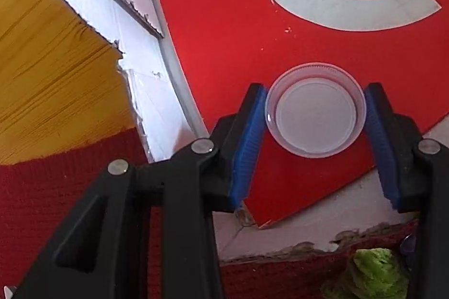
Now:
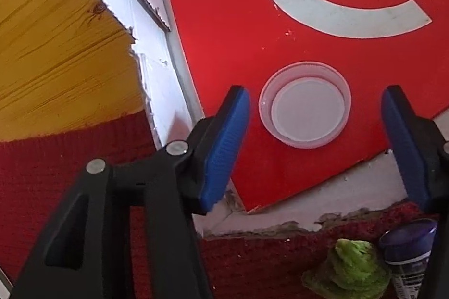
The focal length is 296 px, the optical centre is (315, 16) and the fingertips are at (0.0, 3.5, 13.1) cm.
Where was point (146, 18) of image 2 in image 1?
[135, 27]
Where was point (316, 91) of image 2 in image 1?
[321, 93]
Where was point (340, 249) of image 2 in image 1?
[359, 261]
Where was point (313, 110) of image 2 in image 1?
[320, 115]
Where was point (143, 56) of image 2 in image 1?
[131, 71]
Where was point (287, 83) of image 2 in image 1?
[289, 86]
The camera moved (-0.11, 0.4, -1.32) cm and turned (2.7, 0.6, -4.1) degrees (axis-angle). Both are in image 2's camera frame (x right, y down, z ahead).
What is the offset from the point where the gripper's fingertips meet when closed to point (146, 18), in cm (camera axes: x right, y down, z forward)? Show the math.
Same point in image 1: (135, 27)
Lens distortion: too large to triangulate
Estimated depth ≈ 14.0 cm
Right of the camera ≈ -9.0 cm
Down from the camera ≈ 0.1 cm
Offset = (right, down, depth) - fingertips = (-9.0, 0.1, 14.0) - (0.0, 3.5, 13.1) = (-9.0, -3.4, 0.9) cm
Between the fingers? no
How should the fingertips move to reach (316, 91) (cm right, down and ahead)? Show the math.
Same point in image 1: (321, 93)
Lens distortion: small
Without the rotation = (321, 93) rotated by (-2.7, -0.6, 4.1) degrees = (312, 108)
Parallax in y = 108 - 91 = 17 px
Pixels from centre = 108 - 16 = 92 px
Depth = (focal length * move down - pixels from centre * move ahead) / parallax = (296 * 0.4 - 92 * (-1.32)) / 17 = (118.4 - (-121.44)) / 17 = 239.84 / 17 = 14.1 cm
Right of the camera = (x - centre x) * depth / focal length = (316 - 315) * 14.1 / 296 = 0.0 cm
Down from the camera = (y - centre y) * depth / focal length = (91 - 16) * 14.1 / 296 = 3.6 cm
Offset = (right, down, depth) - fingertips = (0.0, 3.6, 14.1) - (0.0, 3.5, 13.1) = (0.0, 0.1, 1.0) cm
Between the fingers? maybe
